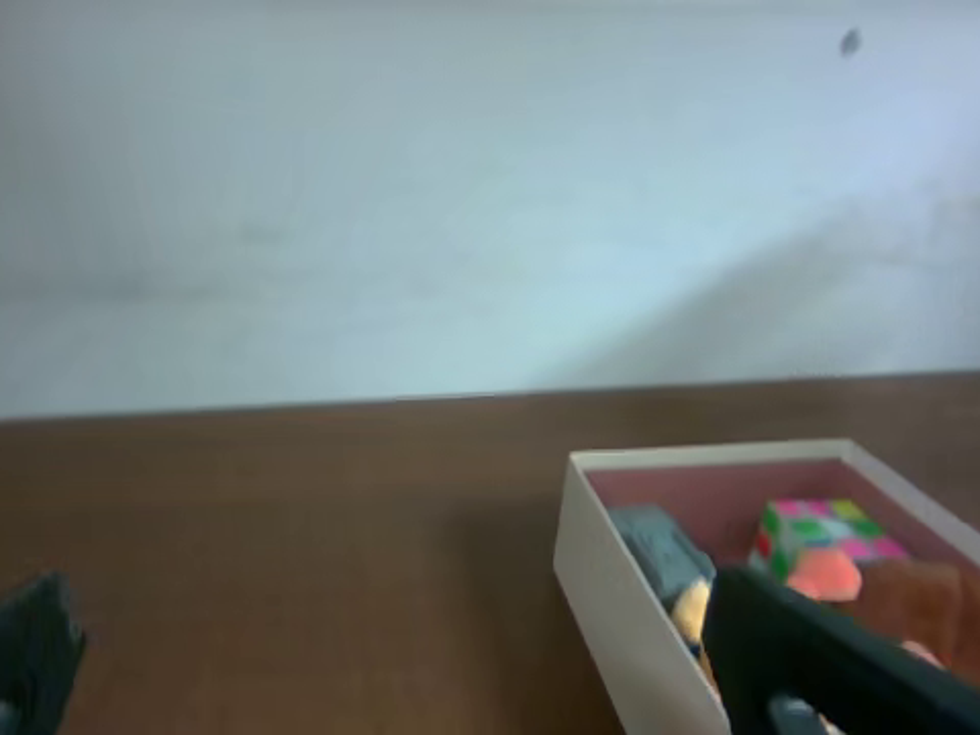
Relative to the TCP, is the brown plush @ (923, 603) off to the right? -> yep
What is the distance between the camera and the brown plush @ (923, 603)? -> 31.0 cm
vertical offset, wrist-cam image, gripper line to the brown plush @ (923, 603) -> 16.4 cm down
